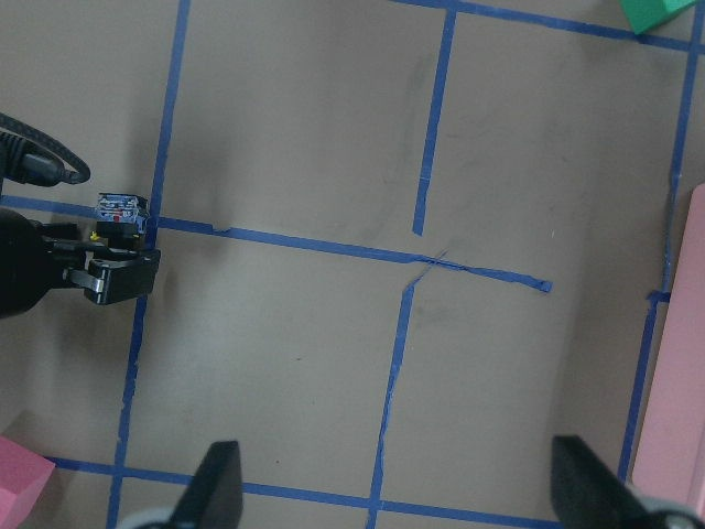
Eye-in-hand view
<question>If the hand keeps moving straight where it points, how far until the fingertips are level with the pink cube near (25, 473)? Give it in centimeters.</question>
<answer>26.6 centimeters.</answer>
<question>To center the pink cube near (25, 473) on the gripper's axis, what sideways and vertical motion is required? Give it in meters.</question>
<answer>Left by 0.302 meters and down by 0.152 meters.</answer>
